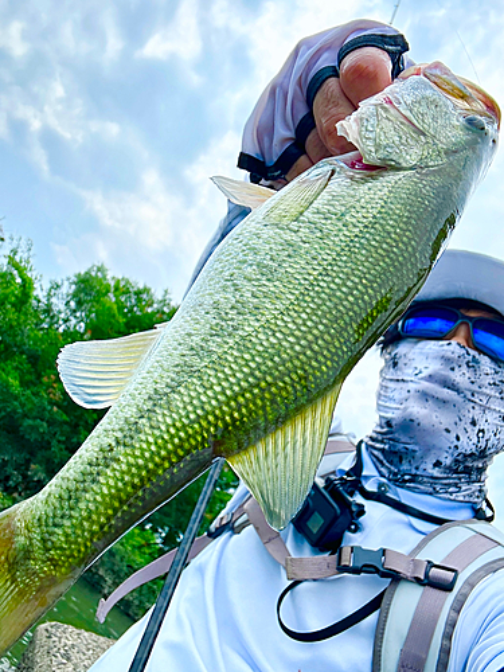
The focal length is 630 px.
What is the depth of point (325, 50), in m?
0.454
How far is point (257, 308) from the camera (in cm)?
33.5
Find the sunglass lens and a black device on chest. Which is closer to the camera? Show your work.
Sunglass lens: at (429, 323), depth: about 60.9 cm
Black device on chest: at (327, 515), depth: about 49.4 cm
Depths: 49.4 < 60.9
Answer: black device on chest
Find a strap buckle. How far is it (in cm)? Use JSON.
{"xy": [397, 571], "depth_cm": 43.2}
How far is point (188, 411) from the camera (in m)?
0.322
